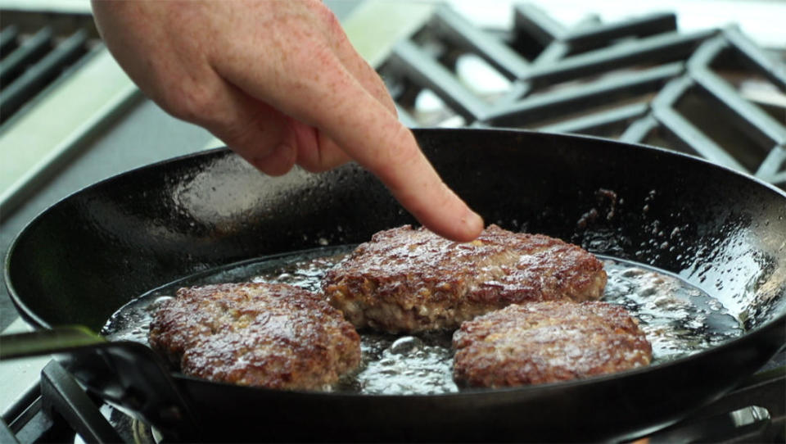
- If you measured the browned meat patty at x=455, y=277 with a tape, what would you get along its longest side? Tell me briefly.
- It comes to about 10.5 cm.
